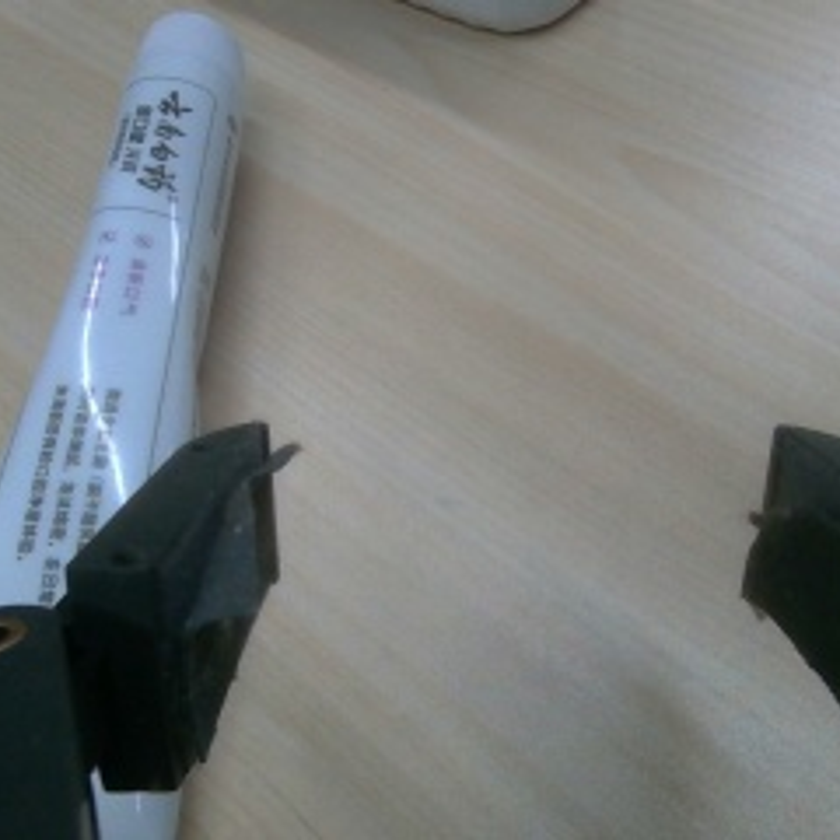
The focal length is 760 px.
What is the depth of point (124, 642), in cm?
6.5
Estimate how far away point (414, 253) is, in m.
0.189
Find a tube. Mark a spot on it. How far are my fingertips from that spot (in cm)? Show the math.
Where the fingertips would meet: at (506, 464), depth: about 11.2 cm
Tube: at (106, 425), depth: about 13.5 cm
Ahead = object depth - fingertip depth = 13.5 - 11.2 = 2.3 cm
Right of the fingertips: about -6.9 cm
Down from the fingertips: about -0.6 cm
Straight-line distance = sqrt(ahead^2 + right^2 + down^2) = sqrt(2.3^2 + (-6.9)^2 + (-0.6)^2) = 7.3 cm
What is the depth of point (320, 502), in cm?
15.3
